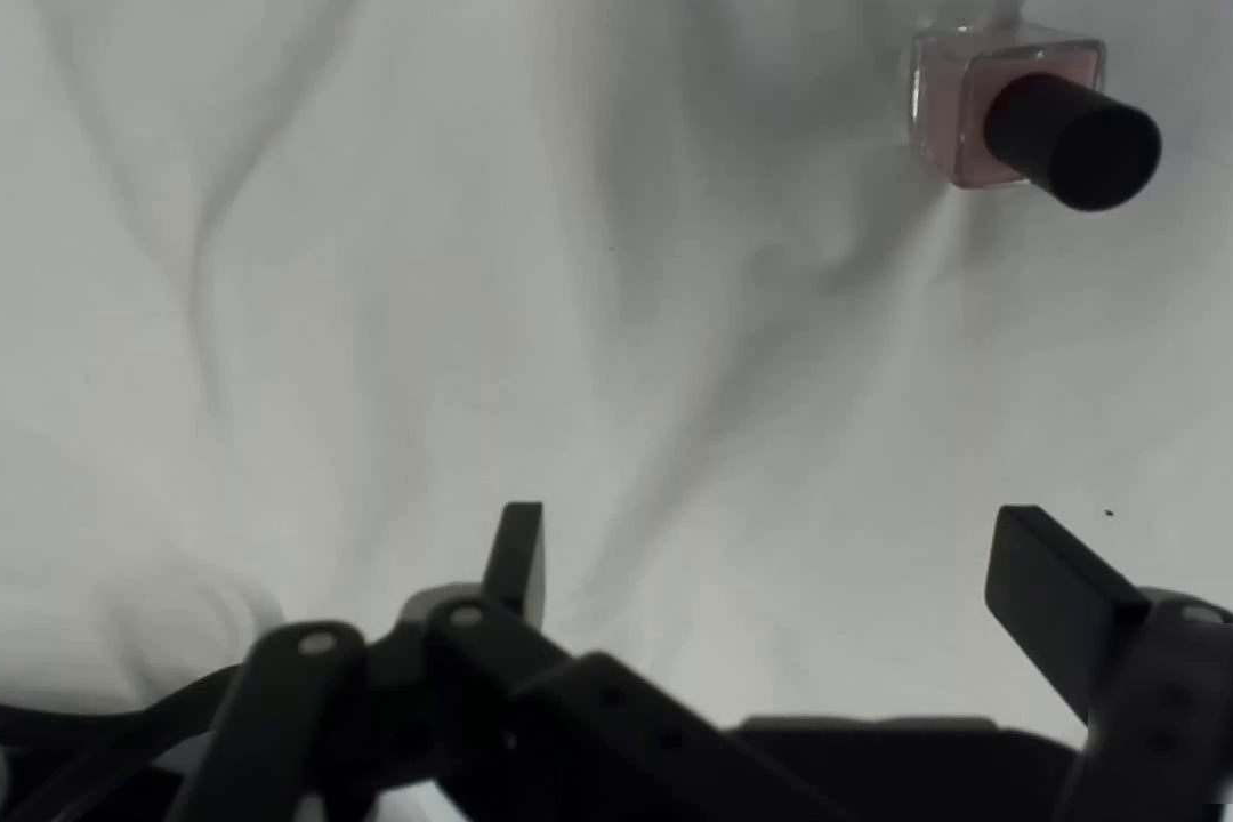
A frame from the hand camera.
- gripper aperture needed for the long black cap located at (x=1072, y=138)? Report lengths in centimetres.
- 1.9 centimetres, roughly.
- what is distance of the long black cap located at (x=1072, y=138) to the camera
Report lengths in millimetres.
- That's 135 millimetres.
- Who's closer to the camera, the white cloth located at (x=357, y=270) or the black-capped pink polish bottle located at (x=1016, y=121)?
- The black-capped pink polish bottle is nearer the lens.
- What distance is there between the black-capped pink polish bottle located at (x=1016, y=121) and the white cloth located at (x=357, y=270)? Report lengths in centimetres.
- 17.0 centimetres
